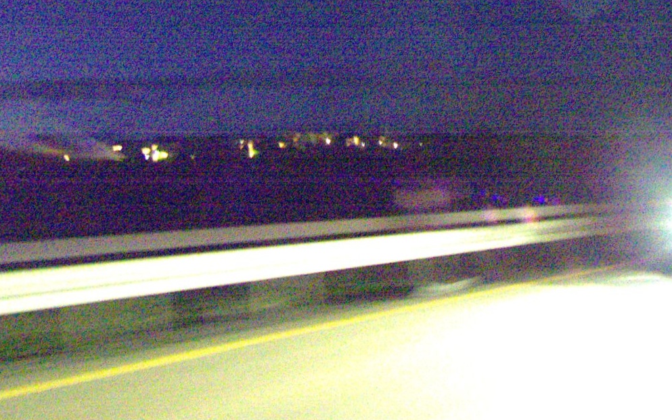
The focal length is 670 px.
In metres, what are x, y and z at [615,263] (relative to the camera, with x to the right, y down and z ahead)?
(4.32, 0.78, 10.78)

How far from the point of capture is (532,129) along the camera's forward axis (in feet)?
143

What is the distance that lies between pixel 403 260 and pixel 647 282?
321 cm

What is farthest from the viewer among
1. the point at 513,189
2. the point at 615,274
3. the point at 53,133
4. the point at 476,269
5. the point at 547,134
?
the point at 53,133

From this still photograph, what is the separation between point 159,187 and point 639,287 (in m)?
65.7

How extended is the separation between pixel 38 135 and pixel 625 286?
7050 centimetres

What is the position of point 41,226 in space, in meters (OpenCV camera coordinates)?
(-4.91, 0.26, 10.97)

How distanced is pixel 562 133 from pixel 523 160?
349 centimetres

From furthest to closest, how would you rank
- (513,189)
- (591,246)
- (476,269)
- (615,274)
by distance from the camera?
(513,189) > (591,246) > (476,269) > (615,274)

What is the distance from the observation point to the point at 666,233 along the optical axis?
1431 cm

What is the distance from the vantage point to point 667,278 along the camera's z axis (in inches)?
374

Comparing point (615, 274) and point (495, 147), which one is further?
point (495, 147)

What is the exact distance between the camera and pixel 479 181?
44.6 meters

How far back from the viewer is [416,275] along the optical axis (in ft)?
33.7

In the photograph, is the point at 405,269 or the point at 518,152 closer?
the point at 405,269

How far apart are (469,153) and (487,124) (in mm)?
2488

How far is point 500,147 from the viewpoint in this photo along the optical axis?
4840 cm

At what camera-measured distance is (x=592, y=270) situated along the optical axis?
32.9 ft

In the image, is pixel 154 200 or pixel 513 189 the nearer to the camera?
pixel 513 189

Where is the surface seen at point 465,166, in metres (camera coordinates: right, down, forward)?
(8.54, -2.82, 44.72)

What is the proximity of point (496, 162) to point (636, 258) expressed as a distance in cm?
3410

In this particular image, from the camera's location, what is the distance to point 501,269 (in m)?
10.6

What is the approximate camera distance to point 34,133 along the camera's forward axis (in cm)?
6910
